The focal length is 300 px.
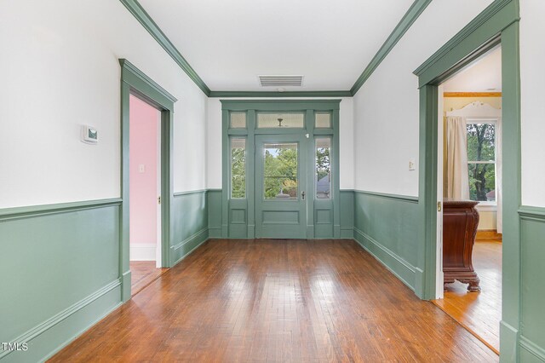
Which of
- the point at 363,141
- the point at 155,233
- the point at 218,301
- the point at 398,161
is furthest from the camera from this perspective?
the point at 363,141

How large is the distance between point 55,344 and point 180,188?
2.59 metres

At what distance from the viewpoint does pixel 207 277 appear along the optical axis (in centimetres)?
359

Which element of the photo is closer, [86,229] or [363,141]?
[86,229]

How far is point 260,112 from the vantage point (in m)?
5.98

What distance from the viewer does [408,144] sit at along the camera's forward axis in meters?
3.30

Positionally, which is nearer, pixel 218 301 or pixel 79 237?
pixel 79 237

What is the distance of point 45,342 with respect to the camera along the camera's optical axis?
193cm

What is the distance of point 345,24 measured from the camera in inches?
132

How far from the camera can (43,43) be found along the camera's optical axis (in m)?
1.94

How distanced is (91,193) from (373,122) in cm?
378

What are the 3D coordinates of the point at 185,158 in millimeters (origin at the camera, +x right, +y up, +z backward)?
(-1327, 343, -4625)

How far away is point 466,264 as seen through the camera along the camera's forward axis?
3184mm

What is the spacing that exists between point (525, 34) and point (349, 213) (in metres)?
4.42

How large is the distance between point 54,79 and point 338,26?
9.17 ft

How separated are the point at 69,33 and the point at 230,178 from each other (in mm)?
3996

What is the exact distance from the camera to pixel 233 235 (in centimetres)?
595

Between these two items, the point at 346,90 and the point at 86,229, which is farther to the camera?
the point at 346,90

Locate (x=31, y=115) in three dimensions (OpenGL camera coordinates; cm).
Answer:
(-147, 40, -185)

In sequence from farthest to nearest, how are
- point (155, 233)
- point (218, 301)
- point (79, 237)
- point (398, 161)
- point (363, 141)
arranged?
point (363, 141)
point (155, 233)
point (398, 161)
point (218, 301)
point (79, 237)

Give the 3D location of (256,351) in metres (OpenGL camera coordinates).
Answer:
(-0.11, -1.14, -2.04)

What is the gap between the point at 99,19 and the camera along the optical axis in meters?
2.49

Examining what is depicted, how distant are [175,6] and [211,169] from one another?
10.8ft
